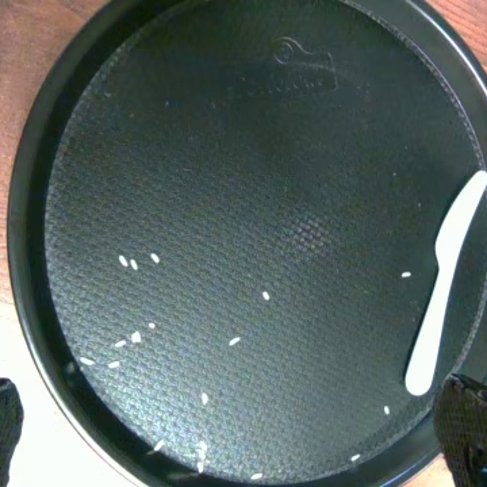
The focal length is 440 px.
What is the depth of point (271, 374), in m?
0.282
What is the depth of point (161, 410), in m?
0.258
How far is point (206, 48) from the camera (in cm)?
26.8
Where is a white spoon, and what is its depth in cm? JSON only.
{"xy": [459, 218], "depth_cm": 32.9}
